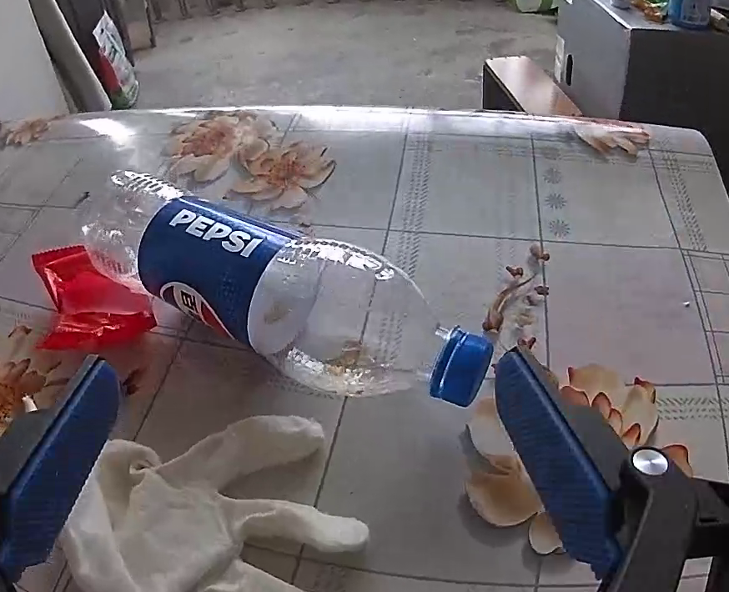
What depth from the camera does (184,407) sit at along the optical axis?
25.1 centimetres

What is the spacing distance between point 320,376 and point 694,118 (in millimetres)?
976

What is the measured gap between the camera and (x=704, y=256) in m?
0.285

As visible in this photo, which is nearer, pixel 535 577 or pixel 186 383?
pixel 535 577

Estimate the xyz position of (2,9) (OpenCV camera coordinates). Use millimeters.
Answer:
(-914, -708, 914)

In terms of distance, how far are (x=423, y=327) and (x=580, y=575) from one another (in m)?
0.134

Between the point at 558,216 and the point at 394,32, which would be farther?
the point at 394,32

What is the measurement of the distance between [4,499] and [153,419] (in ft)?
0.639

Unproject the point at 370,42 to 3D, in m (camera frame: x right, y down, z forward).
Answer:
(0.038, -0.894, 1.675)

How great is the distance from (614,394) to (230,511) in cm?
19.1

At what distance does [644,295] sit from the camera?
0.272 meters

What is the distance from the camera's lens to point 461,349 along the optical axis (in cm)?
20.8

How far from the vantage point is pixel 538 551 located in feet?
0.629

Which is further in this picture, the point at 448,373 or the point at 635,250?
the point at 635,250

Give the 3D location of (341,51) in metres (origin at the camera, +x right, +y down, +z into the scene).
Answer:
(-0.067, -0.846, 1.643)

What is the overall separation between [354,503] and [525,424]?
13.7cm

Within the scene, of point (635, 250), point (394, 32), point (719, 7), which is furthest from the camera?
point (394, 32)

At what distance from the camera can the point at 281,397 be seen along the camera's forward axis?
0.832 ft

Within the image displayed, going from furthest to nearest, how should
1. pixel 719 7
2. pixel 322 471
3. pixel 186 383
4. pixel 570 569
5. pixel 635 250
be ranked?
pixel 719 7 → pixel 635 250 → pixel 186 383 → pixel 322 471 → pixel 570 569

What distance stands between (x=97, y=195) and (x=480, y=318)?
1.032 feet

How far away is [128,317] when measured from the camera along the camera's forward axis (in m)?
0.264

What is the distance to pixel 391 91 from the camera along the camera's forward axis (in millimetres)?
1426

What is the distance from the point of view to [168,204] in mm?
258
